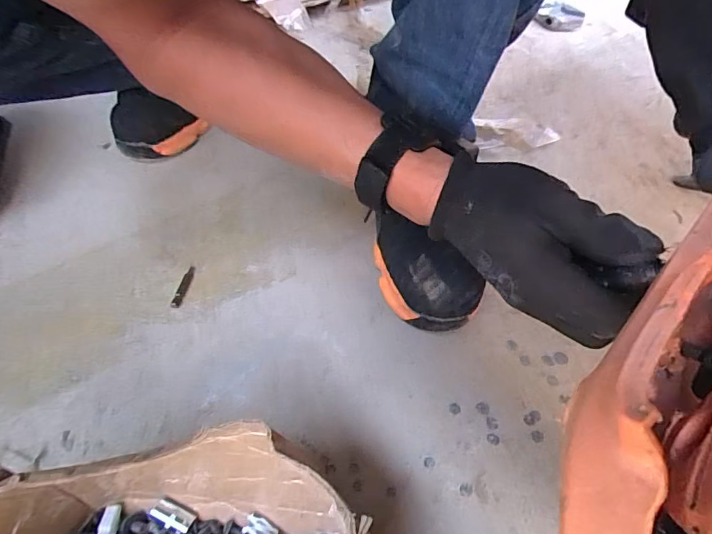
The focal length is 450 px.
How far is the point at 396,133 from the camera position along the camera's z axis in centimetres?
28.5

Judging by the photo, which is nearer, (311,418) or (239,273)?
(311,418)

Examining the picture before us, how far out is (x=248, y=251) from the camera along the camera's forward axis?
0.457 m

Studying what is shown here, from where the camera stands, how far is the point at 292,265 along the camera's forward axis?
445mm

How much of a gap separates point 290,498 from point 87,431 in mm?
169

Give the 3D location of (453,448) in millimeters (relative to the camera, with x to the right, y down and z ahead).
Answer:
(70, 130, 310)

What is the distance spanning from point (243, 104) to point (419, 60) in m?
0.131

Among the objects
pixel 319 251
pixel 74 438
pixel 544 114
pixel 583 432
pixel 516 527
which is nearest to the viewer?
pixel 583 432

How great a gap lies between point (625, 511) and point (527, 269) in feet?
0.559

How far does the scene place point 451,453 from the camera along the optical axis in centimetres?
30.8

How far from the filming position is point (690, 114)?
0.693 ft

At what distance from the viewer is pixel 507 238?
0.805 feet

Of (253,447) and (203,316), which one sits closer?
(253,447)

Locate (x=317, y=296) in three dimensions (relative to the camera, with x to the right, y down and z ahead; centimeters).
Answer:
(-3.6, 2.8, 41.7)

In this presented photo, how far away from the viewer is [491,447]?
1.018 feet

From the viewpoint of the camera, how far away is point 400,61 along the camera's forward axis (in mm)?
353

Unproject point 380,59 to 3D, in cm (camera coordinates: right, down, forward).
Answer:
(2.1, -16.5, 37.2)

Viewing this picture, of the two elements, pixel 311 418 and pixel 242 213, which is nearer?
pixel 311 418

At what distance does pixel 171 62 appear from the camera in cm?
30.3

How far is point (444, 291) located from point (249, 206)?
26.0cm

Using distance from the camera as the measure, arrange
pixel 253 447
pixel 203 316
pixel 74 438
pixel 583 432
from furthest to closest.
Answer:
pixel 203 316 > pixel 74 438 > pixel 253 447 > pixel 583 432

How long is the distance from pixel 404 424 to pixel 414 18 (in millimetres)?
283

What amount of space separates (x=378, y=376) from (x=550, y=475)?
0.467 ft
